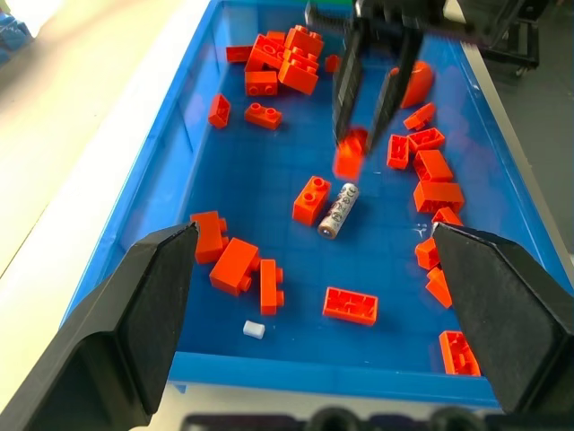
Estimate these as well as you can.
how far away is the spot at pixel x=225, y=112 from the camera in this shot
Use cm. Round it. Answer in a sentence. The distance from the camera to the spot at pixel x=225, y=112 is 31 centimetres.
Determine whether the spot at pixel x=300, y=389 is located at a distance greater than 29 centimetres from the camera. no
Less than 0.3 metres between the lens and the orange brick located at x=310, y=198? yes
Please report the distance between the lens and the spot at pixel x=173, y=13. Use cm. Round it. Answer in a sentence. The spot at pixel x=173, y=13 appears at a camera distance of 44 centimetres.
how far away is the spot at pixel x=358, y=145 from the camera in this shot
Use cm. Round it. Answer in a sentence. Looking through the camera, the spot at pixel x=358, y=145 is about 24 centimetres away.
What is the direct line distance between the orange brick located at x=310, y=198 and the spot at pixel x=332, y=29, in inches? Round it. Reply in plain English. Straight-line distance, the orange brick located at x=310, y=198 to the spot at pixel x=332, y=29: 4 inches.
